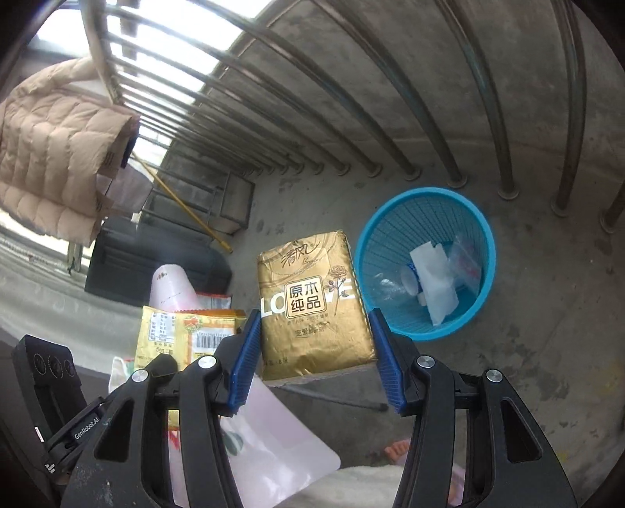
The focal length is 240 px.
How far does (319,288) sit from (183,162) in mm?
1749

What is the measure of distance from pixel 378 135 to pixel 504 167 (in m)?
0.293

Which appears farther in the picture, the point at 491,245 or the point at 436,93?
the point at 436,93

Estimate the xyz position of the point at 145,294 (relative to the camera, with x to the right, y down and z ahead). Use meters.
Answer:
(-0.869, 0.181, 0.968)

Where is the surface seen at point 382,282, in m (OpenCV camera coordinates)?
(0.117, 0.045, 0.434)

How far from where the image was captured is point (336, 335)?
10.5cm

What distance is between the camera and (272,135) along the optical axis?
870 mm

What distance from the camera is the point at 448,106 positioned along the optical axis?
0.424 m

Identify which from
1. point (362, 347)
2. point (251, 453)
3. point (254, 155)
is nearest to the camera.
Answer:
point (362, 347)

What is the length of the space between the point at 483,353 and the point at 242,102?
0.871m

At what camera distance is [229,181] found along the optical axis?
4.180 feet

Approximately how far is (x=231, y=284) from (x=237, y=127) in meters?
0.799

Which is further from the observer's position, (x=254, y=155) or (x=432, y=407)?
(x=254, y=155)

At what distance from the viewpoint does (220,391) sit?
0.217ft

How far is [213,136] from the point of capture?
41.70 inches

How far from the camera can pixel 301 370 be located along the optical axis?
99 millimetres

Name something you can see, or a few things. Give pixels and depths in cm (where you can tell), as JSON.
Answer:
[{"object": "beige padded jacket", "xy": [55, 145]}, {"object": "wrapper", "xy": [184, 336]}, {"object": "gold tissue pack", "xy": [313, 301], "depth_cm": 11.6}, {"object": "basket", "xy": [391, 235], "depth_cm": 46.1}]

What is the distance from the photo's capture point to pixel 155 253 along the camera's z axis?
3.176 feet
